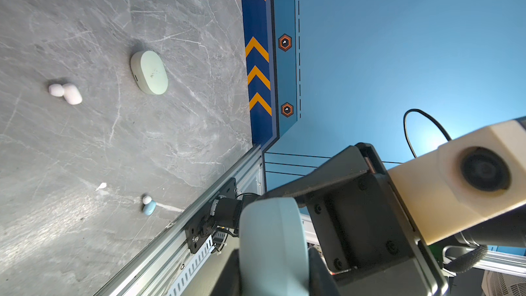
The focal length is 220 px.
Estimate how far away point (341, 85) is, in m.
0.67
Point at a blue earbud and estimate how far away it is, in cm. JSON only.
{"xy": [148, 205], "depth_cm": 34.2}
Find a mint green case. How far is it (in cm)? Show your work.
Location: (149, 72)
Edge pixels: (134, 77), (164, 68)
Size in the image = √((164 − 134)² + (77 − 68)²) = 31 px
Physical size ≈ 4.3 cm
Depth = focal length × physical size ÷ size in the image = 220 × 4.3 ÷ 31 = 30.5 cm
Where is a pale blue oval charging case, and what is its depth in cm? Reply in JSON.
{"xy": [273, 255], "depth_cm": 8.0}
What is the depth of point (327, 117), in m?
0.71
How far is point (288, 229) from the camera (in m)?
0.08
